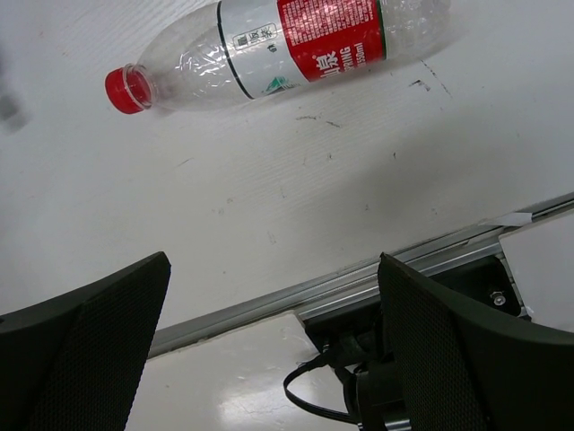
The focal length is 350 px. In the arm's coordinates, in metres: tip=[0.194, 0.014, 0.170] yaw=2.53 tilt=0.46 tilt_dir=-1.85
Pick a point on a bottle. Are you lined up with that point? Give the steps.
Bottle: pixel (236, 51)
Where the gripper would land: (311, 157)
Gap right in the picture ≈ -0.041 m
Gap up in the picture ≈ 0.080 m
Picture right, in the arm's axes = (cos(yaw), sin(yaw)) = (cos(2.53), sin(2.53)) = (-0.819, 0.574)
Picture up, in the arm's axes = (-sin(yaw), cos(yaw)) = (-0.574, -0.819)
Move = gap right × picture right + gap up × picture up = -0.041 × (-0.819, 0.574) + 0.080 × (-0.574, -0.819) = (-0.012, -0.089) m
Goal = tip + move = (0.194, 0.014) + (-0.012, -0.089) = (0.182, -0.075) m
Distance to move = √((-0.012)² + (-0.089)²) = 0.090 m
Lined up (within 0.02 m)? 0.090 ≥ 0.02, so no
